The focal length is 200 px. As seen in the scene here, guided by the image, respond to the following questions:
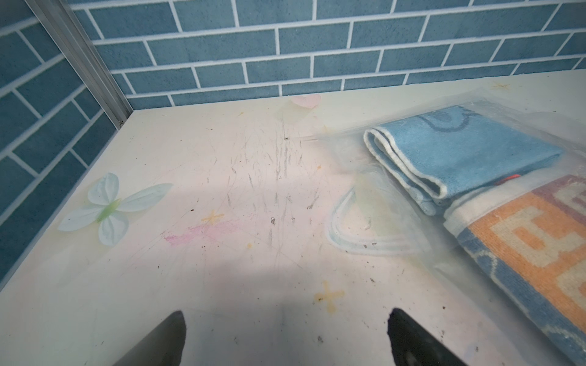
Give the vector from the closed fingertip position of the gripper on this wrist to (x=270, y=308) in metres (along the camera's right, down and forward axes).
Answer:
(-0.013, 0.032, 0.066)

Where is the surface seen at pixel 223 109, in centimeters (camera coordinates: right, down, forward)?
(-11.0, -14.0, 35.6)

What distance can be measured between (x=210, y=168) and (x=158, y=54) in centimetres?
21.3

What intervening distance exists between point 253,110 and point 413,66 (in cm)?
31.0

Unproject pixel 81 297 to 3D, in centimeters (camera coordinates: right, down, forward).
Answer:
(-17.5, 8.1, 17.4)

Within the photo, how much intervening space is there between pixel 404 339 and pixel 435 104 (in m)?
0.371

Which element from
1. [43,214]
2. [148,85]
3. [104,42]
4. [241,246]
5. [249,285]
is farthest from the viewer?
[148,85]

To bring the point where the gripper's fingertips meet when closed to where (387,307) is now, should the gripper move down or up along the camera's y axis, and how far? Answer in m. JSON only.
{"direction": "down", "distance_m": 0.029}

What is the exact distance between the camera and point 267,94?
390 mm

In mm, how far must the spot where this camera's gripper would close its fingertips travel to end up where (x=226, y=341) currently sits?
85

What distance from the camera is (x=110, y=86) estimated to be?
0.344 meters

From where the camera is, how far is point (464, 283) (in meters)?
0.163

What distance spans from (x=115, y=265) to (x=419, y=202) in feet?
0.986

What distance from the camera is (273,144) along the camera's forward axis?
0.946 ft

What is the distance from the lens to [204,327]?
15.5 centimetres

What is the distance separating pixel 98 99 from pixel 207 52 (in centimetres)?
20.7

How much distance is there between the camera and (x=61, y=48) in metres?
0.298

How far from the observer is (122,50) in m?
0.313

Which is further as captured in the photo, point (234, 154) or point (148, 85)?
point (148, 85)

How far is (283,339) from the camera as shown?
0.486 feet

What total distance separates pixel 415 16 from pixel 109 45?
472 mm

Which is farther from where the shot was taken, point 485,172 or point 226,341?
point 485,172

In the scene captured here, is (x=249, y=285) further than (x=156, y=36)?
No

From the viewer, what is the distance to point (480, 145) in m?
0.217

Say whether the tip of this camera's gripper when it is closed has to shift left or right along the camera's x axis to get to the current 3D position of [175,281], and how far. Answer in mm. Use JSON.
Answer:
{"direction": "left", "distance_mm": 97}

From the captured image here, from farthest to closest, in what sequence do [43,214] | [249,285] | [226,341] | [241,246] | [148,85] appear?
[148,85]
[43,214]
[241,246]
[249,285]
[226,341]

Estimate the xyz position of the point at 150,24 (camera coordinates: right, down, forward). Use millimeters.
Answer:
(-197, -234, 298)
